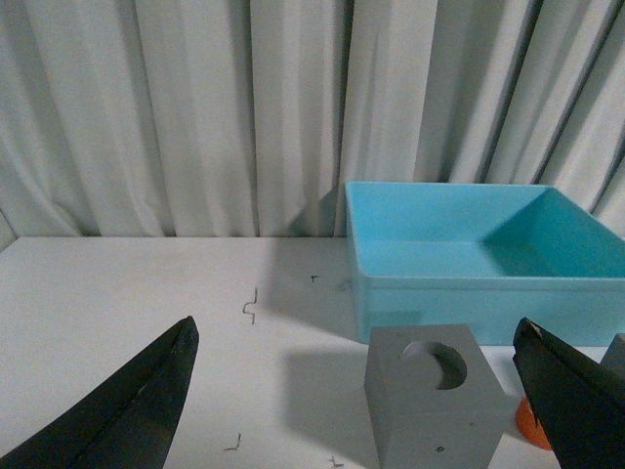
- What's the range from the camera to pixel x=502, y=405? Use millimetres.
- 263 millimetres
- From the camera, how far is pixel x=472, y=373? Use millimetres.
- 285 millimetres
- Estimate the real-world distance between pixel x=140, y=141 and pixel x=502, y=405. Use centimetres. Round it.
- 52 centimetres
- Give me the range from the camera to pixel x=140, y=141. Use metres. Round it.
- 0.53 metres
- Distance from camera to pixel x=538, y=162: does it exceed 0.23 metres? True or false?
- True
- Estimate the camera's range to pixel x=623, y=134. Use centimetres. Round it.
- 55 centimetres
